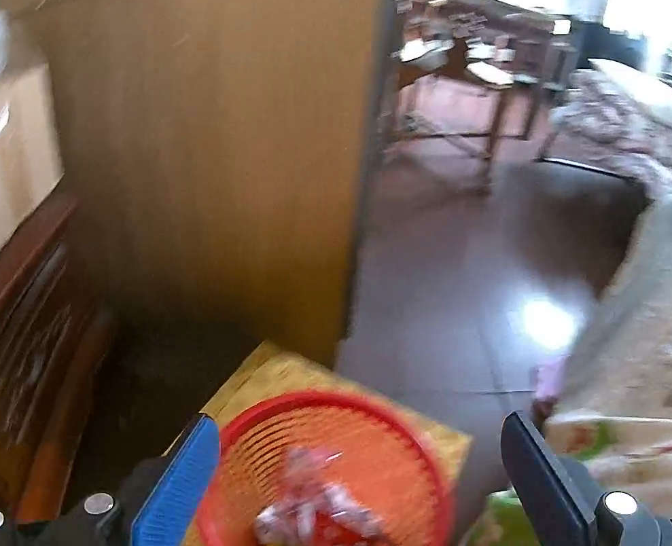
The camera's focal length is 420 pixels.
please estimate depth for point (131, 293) Roughly 26.0 inches from the viewpoint.
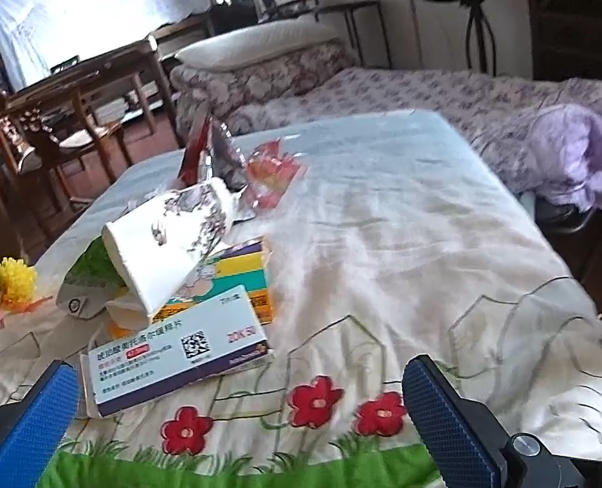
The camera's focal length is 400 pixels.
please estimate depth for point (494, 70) Roughly 53.7 inches from the viewpoint.
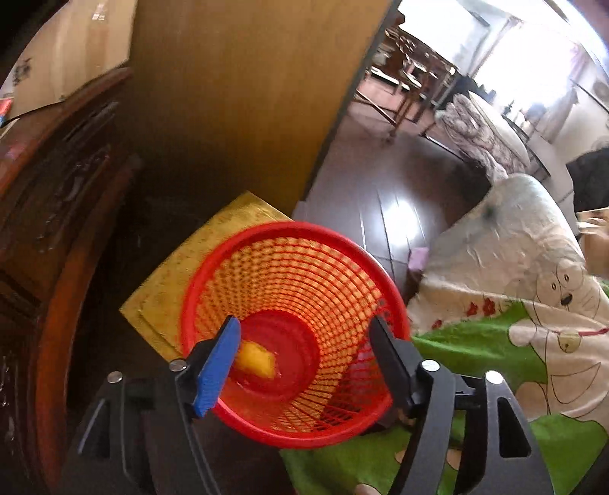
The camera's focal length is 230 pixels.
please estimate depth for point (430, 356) Roughly 10.5 inches from the viewpoint.
